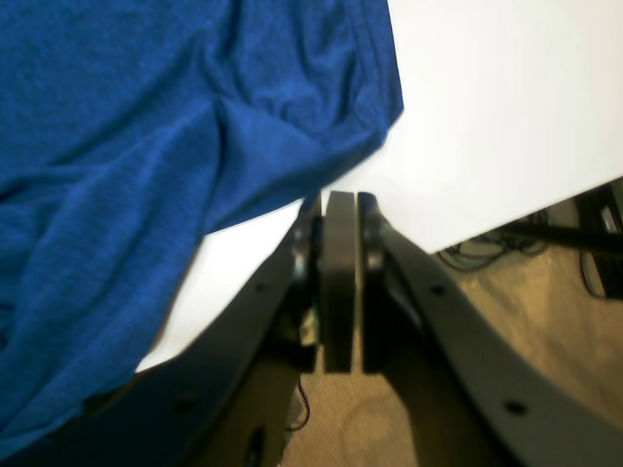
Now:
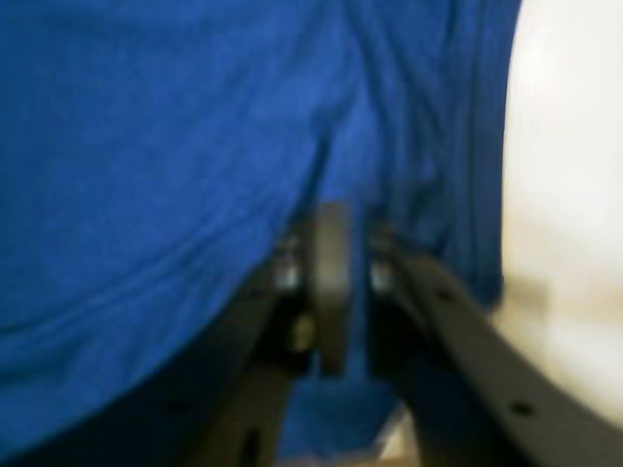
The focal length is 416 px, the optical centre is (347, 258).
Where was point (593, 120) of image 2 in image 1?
[414, 23]
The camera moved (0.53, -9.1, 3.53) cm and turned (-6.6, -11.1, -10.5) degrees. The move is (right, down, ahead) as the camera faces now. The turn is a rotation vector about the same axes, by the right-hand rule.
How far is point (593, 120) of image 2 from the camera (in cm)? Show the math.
Match in image 1: (414, 23)
Lens distortion: small
Corrected for the turn = (414, 23) rotated by (6.6, 11.1, 10.5) degrees = (563, -36)
Disparity in y = -36 - 120 = -156 px
Pixels from centre = -36 - 258 = -294 px
Depth = (focal length · move down - pixels from centre · move ahead) / disparity = (416 · (-9.1) - (-294) · 3.53) / (-156) = (-3785.6 - (-1037.82)) / (-156) = -2747.78 / (-156) = 17.6 cm
